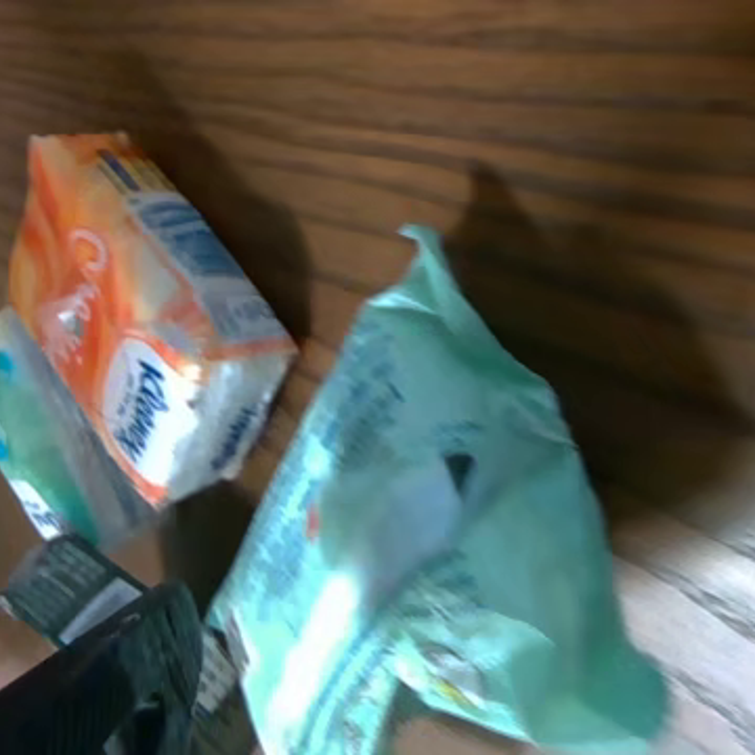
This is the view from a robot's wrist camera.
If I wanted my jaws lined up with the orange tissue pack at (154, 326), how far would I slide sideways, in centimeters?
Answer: left: 6.1 centimeters
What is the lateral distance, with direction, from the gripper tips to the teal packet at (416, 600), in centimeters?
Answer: left: 0.7 centimeters
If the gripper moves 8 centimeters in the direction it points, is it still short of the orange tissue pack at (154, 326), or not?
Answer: no
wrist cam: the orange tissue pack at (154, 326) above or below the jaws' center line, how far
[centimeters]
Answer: up: 2.6 centimeters
